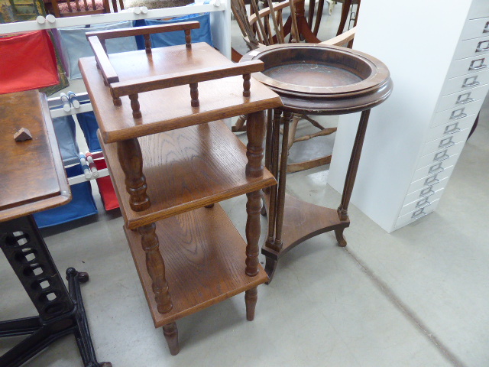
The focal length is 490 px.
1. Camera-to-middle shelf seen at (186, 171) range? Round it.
The distance from the camera to the middle shelf seen at (186, 171) is 1.2 m.
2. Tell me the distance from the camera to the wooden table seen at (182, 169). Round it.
In camera coordinates, the wooden table seen at (182, 169) has a depth of 1.2 m.
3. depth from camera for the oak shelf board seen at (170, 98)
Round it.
As far as I can tell, the oak shelf board seen at (170, 98) is 1.0 m from the camera.
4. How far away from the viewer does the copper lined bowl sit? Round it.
Measured from the camera, the copper lined bowl is 1.4 m away.
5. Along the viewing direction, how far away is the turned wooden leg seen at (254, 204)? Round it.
From the viewpoint of this photo, the turned wooden leg seen at (254, 204) is 1.2 m away.
